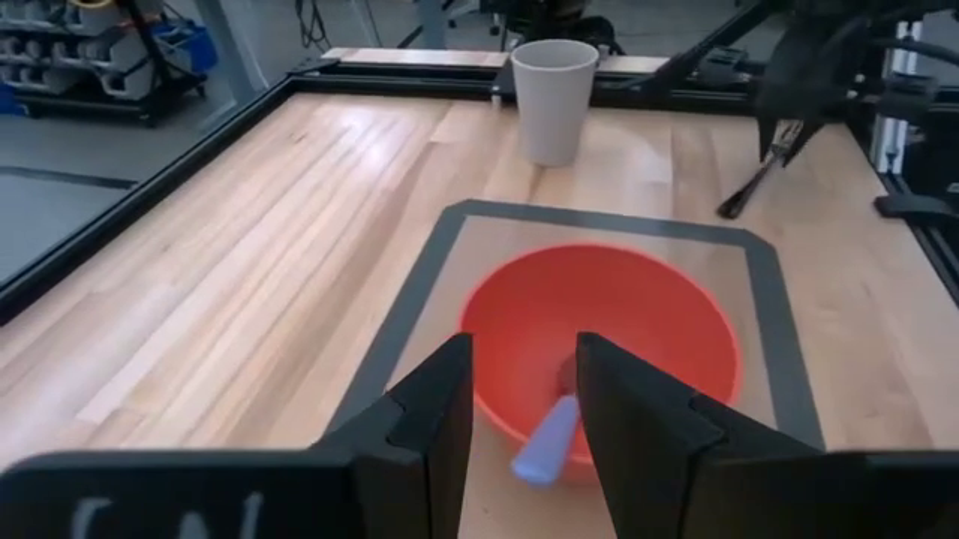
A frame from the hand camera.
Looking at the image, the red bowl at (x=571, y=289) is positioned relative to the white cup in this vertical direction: down.
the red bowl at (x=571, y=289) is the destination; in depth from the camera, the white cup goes closer
